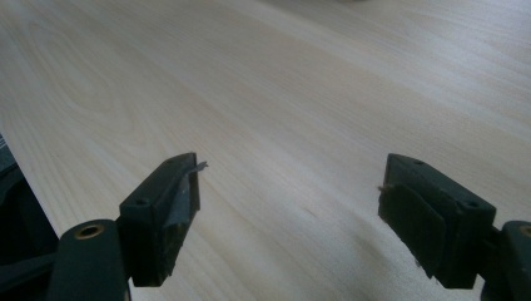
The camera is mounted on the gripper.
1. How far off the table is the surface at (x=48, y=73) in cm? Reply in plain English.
It's 0.0 cm up.
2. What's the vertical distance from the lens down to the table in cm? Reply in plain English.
The camera is at 13.1 cm.
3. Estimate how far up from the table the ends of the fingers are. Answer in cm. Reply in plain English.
I'd estimate 3.0 cm.
